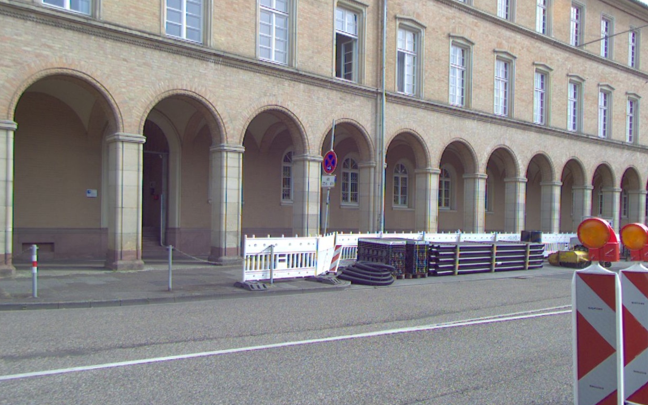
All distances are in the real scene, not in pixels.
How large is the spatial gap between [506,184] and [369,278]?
14.2 meters

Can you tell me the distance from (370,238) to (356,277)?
172 cm

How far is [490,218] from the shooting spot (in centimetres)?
2885

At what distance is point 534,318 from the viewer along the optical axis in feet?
27.5

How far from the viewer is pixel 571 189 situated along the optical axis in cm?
2904

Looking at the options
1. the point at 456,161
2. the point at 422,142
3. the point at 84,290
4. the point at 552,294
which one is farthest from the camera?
the point at 456,161

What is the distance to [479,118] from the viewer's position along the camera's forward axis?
23.1m

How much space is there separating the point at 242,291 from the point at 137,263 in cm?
429

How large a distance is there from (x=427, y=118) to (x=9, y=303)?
16.5m

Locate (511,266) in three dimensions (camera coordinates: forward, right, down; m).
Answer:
(17.91, 6.34, 2.10)

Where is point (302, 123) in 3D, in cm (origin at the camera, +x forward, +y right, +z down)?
(1716, -71, -249)

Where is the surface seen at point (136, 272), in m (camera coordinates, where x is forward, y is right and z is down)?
(11.94, -4.39, 1.57)

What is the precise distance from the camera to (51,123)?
593 inches

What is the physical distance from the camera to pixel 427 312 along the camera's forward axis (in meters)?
8.74

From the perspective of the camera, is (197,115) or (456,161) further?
(456,161)

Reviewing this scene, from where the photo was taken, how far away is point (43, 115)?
586 inches

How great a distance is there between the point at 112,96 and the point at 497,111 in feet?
55.1

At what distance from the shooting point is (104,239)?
16030 millimetres

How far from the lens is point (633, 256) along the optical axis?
24.3m

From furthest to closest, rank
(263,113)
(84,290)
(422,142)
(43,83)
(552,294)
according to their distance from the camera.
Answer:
(422,142), (263,113), (43,83), (552,294), (84,290)

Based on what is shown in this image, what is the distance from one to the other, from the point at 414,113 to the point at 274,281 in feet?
36.6

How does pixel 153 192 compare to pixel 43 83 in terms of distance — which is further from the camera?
pixel 153 192

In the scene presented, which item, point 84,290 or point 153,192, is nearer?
point 84,290
